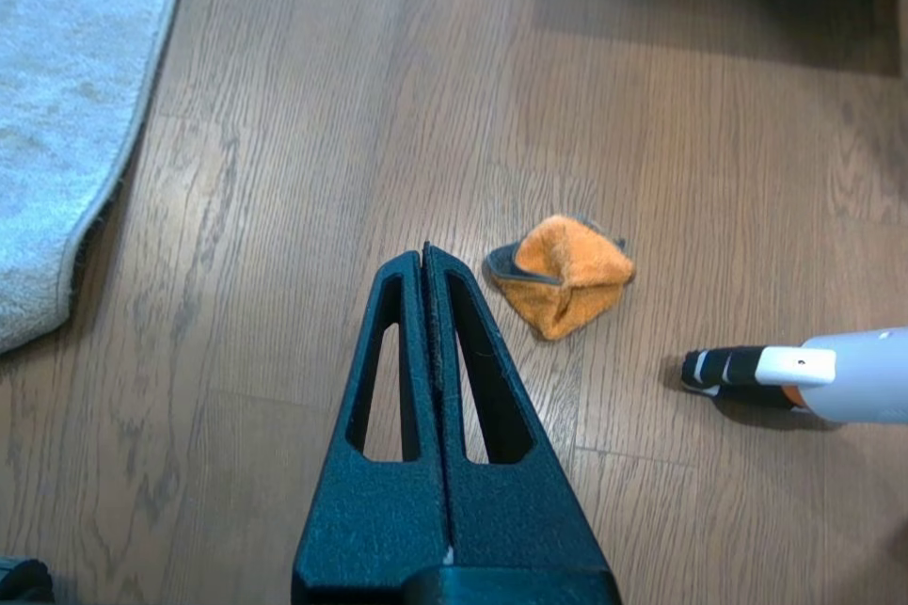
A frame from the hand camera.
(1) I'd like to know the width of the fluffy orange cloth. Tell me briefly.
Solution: About 11.5 cm, judging by the image.
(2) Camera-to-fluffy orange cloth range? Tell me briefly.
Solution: 60.9 cm.
